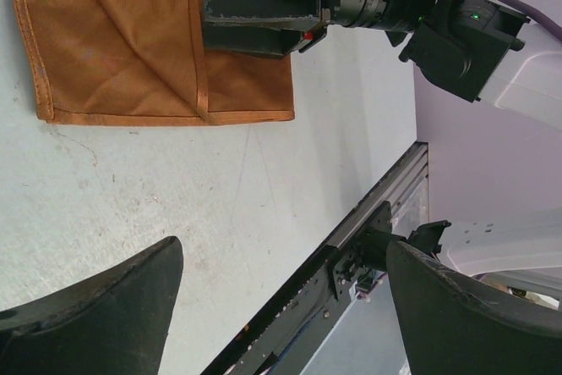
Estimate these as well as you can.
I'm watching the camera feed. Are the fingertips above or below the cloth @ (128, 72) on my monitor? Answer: below
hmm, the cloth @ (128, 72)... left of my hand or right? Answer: left
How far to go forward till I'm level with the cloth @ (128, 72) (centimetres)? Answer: approx. 15.9 centimetres
